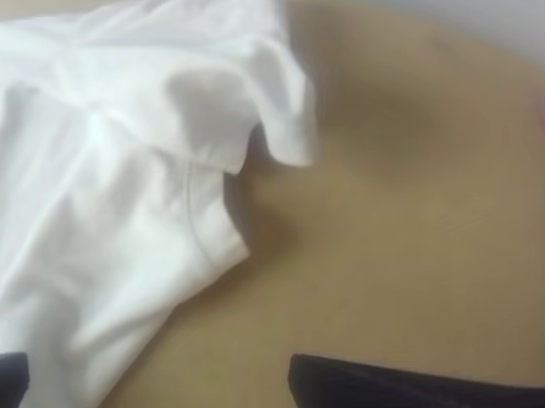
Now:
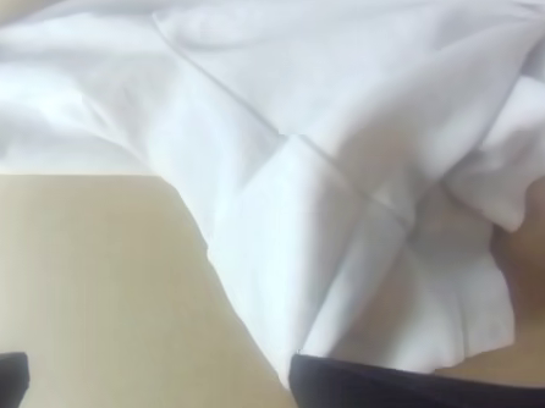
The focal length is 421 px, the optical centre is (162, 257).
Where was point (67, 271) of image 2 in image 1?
out of view
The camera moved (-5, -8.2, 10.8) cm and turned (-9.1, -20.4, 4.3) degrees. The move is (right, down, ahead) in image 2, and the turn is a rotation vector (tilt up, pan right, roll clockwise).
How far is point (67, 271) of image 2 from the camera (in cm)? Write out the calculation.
Match in image 1: out of view, so can't triangulate
Estimated depth ≈ 25.5 cm
